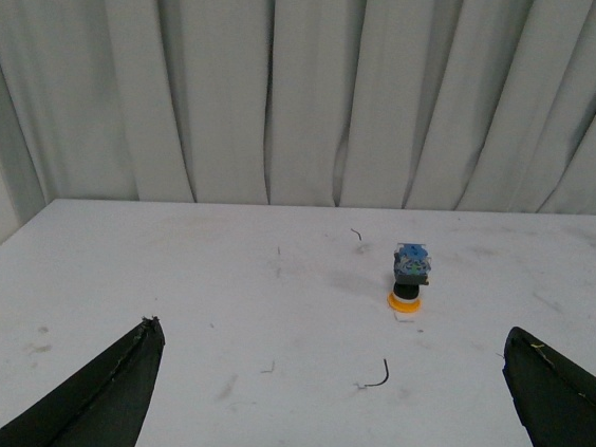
range to the point at (235, 16) (cm)	53
range to the point at (212, 69) (cm)	57
range to the point at (33, 52) (cm)	56
